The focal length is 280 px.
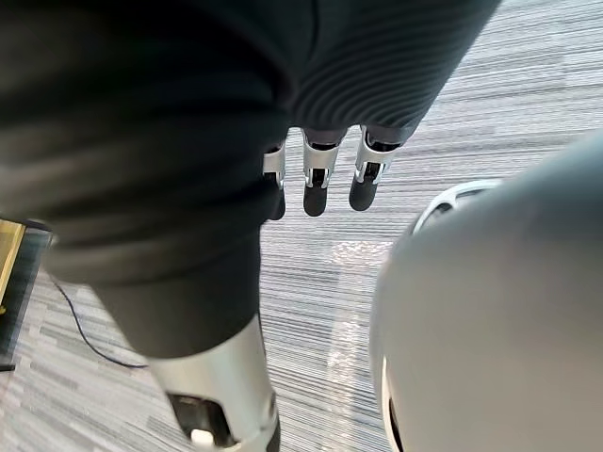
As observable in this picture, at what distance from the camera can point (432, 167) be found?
580mm

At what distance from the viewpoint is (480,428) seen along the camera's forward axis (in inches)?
5.00

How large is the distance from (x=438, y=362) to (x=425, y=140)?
1.846 feet

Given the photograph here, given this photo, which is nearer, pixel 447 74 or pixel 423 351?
pixel 447 74

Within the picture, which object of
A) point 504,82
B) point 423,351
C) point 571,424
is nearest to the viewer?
point 571,424

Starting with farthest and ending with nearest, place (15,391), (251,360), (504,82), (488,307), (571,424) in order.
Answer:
(15,391) → (504,82) → (488,307) → (571,424) → (251,360)

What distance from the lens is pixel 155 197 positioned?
0.046 m

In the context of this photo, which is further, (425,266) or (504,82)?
(504,82)

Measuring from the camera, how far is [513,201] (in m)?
0.137

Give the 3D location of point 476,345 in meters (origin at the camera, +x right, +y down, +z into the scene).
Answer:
(0.083, 0.049, 0.130)

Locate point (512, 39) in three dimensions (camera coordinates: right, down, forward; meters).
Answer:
(0.447, -0.411, 0.576)

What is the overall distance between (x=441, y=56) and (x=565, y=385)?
120 mm

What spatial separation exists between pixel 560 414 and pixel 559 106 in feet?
2.090

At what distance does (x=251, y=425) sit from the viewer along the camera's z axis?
0.074m

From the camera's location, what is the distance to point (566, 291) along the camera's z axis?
0.105 meters

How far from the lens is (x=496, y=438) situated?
12.1 centimetres

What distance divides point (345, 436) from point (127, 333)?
60.4 centimetres

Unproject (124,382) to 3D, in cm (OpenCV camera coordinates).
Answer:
(-47.5, 40.4, 79.6)

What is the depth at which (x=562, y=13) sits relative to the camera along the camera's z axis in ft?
1.785

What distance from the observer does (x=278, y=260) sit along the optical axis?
2.242ft

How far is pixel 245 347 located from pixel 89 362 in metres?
1.083

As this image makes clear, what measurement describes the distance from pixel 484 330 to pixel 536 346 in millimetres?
20

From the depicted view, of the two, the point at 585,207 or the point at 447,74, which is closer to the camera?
the point at 447,74
